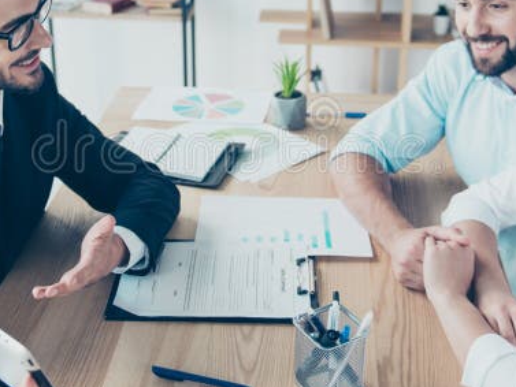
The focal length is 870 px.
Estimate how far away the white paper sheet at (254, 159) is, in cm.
192.9
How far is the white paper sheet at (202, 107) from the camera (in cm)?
214.5
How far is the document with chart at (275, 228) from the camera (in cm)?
160.4
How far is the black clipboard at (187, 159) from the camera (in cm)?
178.7
